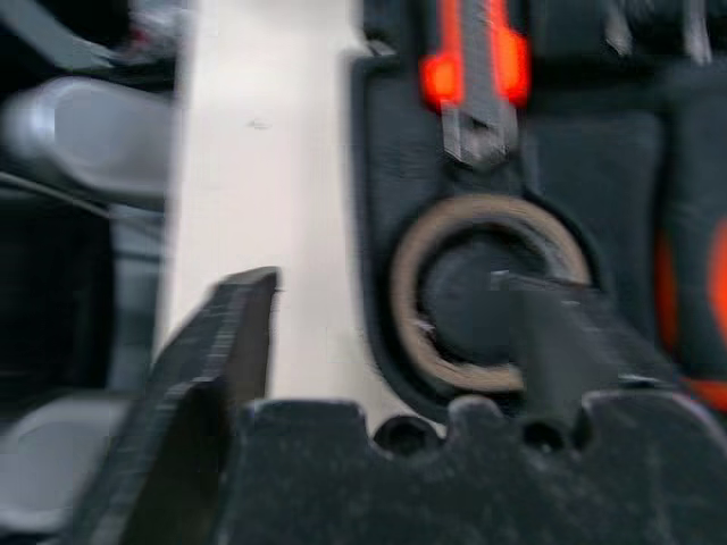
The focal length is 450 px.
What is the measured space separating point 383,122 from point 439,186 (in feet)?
0.080

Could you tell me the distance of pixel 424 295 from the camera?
120 millimetres

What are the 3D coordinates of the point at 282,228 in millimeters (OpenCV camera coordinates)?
(-26, -14, 153)

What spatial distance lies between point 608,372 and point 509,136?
76mm

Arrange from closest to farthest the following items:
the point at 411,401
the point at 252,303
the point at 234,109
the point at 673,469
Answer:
the point at 673,469 → the point at 252,303 → the point at 411,401 → the point at 234,109

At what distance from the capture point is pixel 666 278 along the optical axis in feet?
0.359

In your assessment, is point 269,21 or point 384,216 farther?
point 269,21

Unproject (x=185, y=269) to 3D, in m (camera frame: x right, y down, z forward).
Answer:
(-0.060, 0.000, 0.156)

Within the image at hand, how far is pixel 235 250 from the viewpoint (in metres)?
0.155

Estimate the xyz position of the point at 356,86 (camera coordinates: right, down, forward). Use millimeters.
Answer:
(-1, -51, 125)

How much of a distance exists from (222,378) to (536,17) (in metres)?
0.128

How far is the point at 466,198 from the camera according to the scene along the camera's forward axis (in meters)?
0.118

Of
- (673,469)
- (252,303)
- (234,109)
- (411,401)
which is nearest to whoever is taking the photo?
(673,469)

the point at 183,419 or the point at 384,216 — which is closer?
the point at 183,419

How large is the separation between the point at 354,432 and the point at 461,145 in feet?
0.294

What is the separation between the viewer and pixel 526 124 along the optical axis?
12.9 centimetres

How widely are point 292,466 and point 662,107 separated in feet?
0.425

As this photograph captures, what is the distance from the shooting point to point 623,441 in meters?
0.055

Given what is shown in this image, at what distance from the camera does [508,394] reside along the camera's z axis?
110 millimetres

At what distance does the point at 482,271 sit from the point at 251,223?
0.265 feet

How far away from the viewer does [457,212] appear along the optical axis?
117 mm

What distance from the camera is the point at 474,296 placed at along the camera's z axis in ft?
0.383

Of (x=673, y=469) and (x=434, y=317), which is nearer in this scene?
(x=673, y=469)
